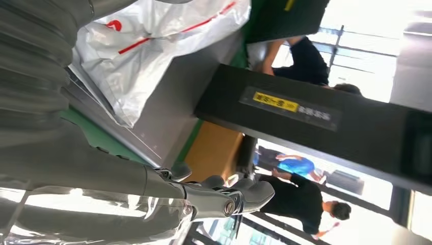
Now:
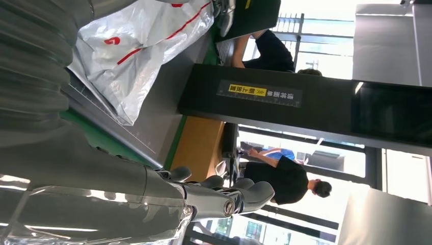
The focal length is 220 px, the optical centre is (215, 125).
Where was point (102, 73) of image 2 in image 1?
[99, 63]
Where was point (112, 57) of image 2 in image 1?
[112, 45]
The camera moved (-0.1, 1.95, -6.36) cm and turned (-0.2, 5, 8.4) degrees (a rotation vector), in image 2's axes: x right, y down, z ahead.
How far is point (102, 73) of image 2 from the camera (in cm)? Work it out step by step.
Match in image 1: (99, 63)
Lens distortion: small
Without the rotation = (99, 63) rotated by (0.2, -5, -8.4) degrees = (65, 79)
Parallax in x = 65 - 102 = -37 px
Pixels from centre = 65 - 215 = -150 px
Depth = (focal length · move right - pixels from centre · move ahead) / parallax = (220 · (-0.1) - (-150) · (-6.36)) / (-37) = (-22 - 954) / (-37) = -976 / (-37) = 26.4 cm
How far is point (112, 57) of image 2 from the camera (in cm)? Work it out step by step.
Match in image 1: (112, 45)
Lens distortion: small
Without the rotation = (112, 45) rotated by (0.2, -5, -8.4) degrees = (76, 58)
Parallax in x = 76 - 112 = -36 px
Pixels from centre = 76 - 215 = -139 px
Depth = (focal length · move right - pixels from centre · move ahead) / parallax = (220 · (-0.1) - (-139) · (-6.36)) / (-36) = (-22 - 884.04) / (-36) = -906.04 / (-36) = 25.2 cm
